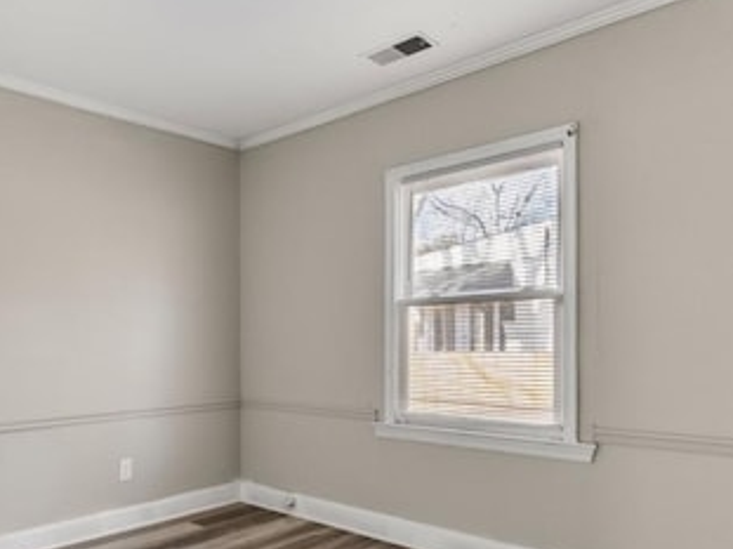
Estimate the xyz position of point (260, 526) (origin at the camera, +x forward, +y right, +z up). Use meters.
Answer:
(3.84, -0.66, -1.57)

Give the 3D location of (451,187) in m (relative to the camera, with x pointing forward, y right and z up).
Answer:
(3.69, 0.42, 0.45)

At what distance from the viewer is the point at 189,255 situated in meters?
4.28

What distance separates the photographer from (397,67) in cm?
360

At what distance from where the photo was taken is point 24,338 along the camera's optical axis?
3.30 metres

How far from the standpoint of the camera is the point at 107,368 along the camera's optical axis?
371 cm

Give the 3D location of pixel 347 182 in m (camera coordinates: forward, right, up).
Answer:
(4.07, -0.15, 0.54)

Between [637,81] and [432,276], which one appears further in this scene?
[432,276]

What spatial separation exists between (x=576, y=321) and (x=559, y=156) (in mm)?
774

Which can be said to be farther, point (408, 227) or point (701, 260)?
point (408, 227)

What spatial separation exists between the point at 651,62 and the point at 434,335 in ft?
5.13

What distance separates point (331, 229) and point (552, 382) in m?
1.63

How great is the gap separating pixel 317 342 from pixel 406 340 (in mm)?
652

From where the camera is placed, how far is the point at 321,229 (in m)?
4.16

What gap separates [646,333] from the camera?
9.78ft

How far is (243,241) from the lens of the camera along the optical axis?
462cm

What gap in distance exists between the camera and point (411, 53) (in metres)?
3.44

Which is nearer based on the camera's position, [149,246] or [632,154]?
[632,154]

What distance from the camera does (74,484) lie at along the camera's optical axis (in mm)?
3444

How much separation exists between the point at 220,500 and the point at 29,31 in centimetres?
307

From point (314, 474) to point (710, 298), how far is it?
238cm
